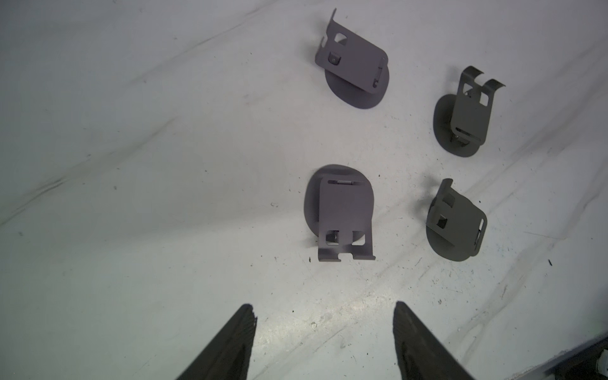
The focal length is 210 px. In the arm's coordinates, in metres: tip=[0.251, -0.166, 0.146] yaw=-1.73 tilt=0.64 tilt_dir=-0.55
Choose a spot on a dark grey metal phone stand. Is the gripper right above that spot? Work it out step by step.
Dark grey metal phone stand: at (353, 61)
Going straight down, the gripper lands at: (280, 259)
Gap right in the image: about 0.078 m
Gap up in the image: about 0.205 m
Image right, in the arm's axes = (cos(yaw), sin(yaw)) = (cos(-1.73), sin(-1.73)) = (-0.159, -0.987)
Image up, in the arm's axes = (-sin(yaw), cos(yaw)) = (0.987, -0.159)
Move = gap right * image right + gap up * image up = 0.078 * (-0.159, -0.987) + 0.205 * (0.987, -0.159) = (0.190, -0.110) m
Target = tip + move = (0.251, -0.166) + (0.190, -0.110) = (0.441, -0.276) m
Distance to move = sqrt(0.190^2 + (-0.110)^2) = 0.220 m
Lined up (within 0.02 m)? 0.220 >= 0.02, so no
